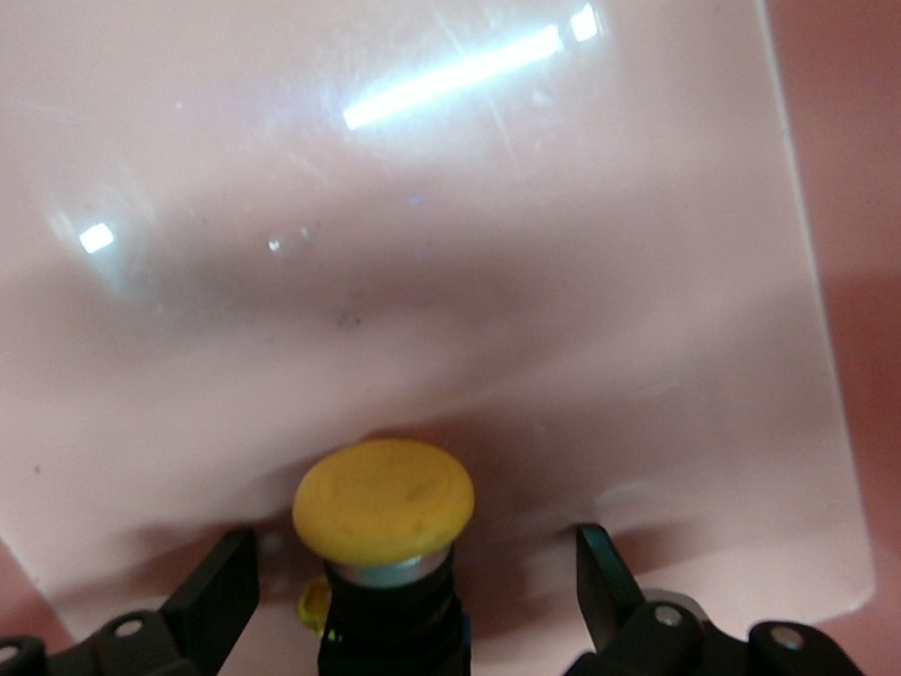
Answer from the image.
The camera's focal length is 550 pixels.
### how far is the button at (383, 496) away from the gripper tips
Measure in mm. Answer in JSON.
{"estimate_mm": 45}

